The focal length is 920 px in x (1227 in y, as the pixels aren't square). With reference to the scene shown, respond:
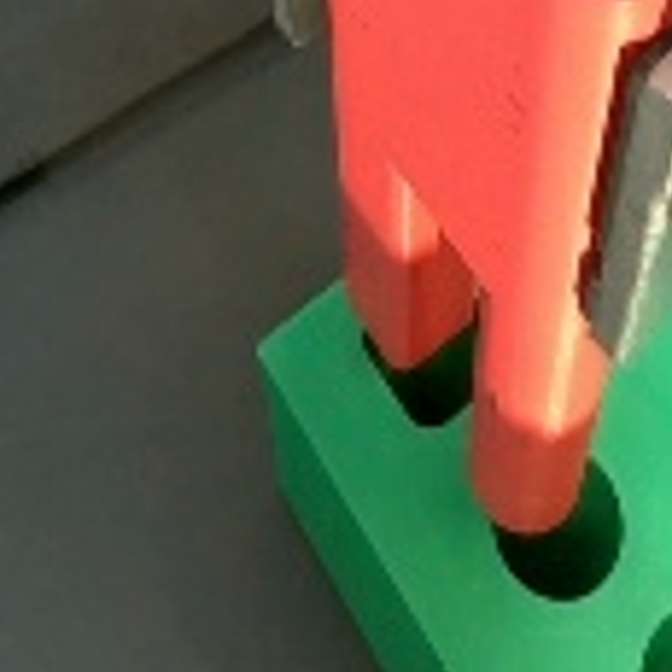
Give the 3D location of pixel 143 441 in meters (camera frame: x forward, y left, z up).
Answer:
(0.253, 0.052, -0.021)

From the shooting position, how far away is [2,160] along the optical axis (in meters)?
0.29

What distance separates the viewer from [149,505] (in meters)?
0.24

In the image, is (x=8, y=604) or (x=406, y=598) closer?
(x=406, y=598)

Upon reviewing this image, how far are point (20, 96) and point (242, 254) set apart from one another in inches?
3.05

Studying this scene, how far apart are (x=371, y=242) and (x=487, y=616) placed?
0.06m

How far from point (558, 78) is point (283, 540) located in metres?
0.15

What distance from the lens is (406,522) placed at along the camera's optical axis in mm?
184

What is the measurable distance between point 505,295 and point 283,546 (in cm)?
11.1

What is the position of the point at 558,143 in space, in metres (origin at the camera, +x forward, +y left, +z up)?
(0.120, -0.030, 0.019)

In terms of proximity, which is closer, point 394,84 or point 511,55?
point 511,55

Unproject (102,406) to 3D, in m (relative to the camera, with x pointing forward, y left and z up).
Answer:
(0.259, 0.064, -0.014)

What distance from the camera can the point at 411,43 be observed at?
14.2 centimetres

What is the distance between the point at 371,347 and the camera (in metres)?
0.21

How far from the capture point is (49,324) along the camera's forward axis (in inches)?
10.69

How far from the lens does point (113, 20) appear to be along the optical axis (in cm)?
29.3

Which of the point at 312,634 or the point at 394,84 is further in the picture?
the point at 312,634

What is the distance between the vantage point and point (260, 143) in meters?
0.30

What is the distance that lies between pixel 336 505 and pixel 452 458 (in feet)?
0.09

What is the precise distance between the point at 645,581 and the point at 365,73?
0.300 ft

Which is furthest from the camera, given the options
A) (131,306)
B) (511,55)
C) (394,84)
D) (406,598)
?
(131,306)

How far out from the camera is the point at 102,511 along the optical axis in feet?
0.80

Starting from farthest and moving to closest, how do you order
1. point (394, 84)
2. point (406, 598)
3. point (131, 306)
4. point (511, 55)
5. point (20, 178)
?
point (20, 178), point (131, 306), point (406, 598), point (394, 84), point (511, 55)
